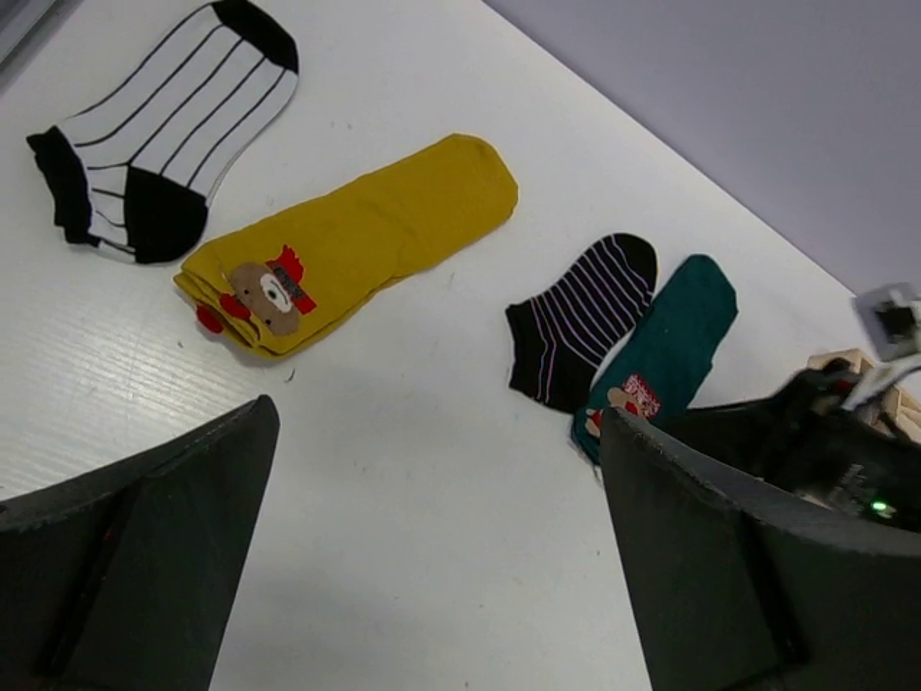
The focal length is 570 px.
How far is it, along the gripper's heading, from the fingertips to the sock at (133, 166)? approx. 22.1 cm
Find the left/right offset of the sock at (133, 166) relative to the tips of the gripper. left: 19.7 cm
